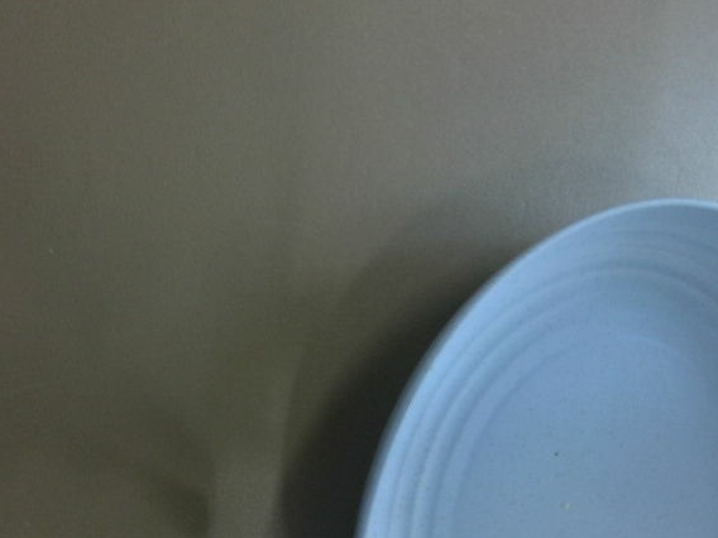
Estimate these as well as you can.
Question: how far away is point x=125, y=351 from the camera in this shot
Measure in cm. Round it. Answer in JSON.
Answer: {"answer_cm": 15}

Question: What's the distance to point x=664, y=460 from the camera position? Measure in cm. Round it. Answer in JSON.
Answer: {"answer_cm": 22}

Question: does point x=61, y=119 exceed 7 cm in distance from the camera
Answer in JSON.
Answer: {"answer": true}

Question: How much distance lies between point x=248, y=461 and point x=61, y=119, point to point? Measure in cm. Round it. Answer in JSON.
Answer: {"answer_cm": 10}

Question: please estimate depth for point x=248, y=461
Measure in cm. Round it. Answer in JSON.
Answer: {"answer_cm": 16}

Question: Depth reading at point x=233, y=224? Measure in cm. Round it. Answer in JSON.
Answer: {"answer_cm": 16}

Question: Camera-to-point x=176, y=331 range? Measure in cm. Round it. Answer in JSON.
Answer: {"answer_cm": 16}

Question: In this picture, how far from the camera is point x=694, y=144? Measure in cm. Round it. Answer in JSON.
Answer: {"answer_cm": 23}

